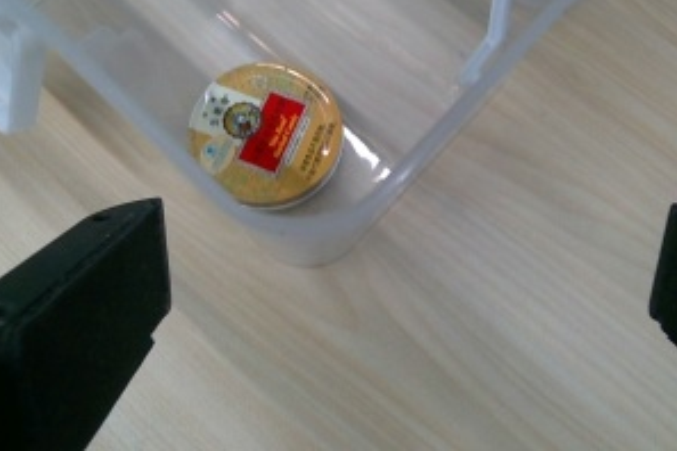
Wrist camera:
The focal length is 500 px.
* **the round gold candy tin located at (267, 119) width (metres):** 0.073
